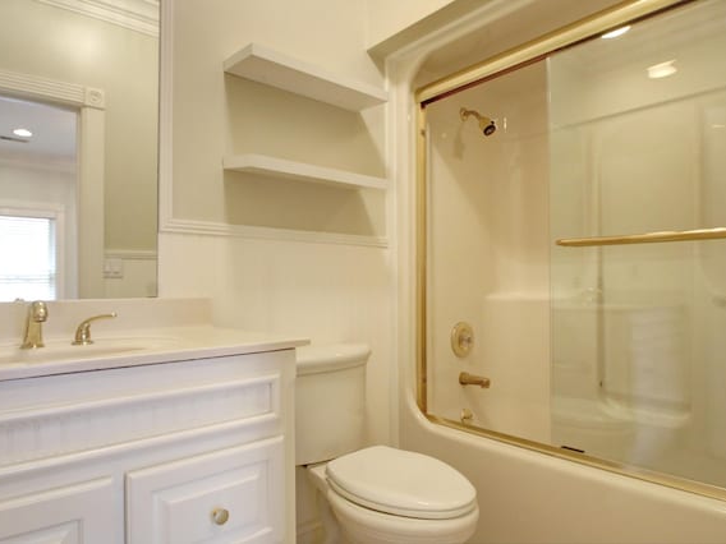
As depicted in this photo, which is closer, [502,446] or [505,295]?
[502,446]

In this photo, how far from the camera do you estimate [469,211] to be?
7.73ft

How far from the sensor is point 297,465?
60.8 inches

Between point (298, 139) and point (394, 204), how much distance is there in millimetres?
506

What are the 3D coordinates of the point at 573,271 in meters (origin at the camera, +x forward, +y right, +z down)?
(2.05, 0.87, 0.00)

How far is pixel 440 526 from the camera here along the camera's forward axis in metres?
1.12

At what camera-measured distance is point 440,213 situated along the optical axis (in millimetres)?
2200

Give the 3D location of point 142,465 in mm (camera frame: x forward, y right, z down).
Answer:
(884, -400, 351)

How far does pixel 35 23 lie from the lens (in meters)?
1.27

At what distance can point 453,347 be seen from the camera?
2.20m

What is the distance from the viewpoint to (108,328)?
1304mm

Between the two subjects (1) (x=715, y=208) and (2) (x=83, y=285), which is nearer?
(2) (x=83, y=285)

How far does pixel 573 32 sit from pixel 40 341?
5.90 ft

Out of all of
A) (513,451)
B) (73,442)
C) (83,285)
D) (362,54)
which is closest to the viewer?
(73,442)

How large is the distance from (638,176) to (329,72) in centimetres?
130

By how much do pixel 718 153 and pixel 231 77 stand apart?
1752 millimetres

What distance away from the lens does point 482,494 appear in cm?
166

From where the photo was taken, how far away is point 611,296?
2021 millimetres

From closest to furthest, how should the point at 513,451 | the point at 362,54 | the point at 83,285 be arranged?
the point at 83,285 → the point at 513,451 → the point at 362,54

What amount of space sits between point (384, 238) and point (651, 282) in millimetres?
1058

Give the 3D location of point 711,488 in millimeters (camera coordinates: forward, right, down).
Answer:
(1241, 873, 543)

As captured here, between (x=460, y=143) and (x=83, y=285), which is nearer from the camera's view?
(x=83, y=285)

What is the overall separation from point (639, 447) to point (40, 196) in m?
2.09
